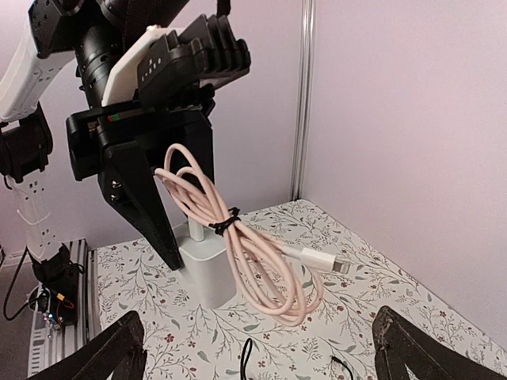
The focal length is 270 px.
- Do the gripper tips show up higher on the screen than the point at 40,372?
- Yes.
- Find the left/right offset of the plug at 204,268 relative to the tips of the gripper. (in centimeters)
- Left: 2.8 centimeters.
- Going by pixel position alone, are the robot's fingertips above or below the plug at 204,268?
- Below.
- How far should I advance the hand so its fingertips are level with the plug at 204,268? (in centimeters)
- 4.9 centimeters.
